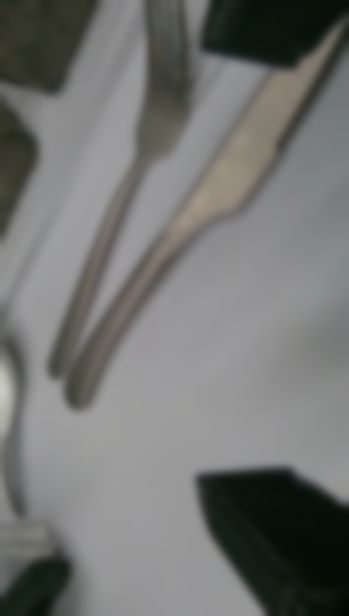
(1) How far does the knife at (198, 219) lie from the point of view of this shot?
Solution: around 164 millimeters
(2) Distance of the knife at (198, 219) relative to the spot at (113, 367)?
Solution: around 86 millimeters
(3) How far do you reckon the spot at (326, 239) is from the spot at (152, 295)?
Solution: around 79 millimeters
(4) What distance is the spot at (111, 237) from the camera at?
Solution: around 194 millimeters
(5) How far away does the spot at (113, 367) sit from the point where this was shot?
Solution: around 208 millimeters
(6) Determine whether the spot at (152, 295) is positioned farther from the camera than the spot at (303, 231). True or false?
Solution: true
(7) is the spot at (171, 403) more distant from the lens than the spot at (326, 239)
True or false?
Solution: true
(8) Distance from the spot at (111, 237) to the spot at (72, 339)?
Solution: around 60 millimeters
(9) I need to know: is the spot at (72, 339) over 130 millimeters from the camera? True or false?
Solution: true
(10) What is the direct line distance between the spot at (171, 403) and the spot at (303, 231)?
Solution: around 94 millimeters
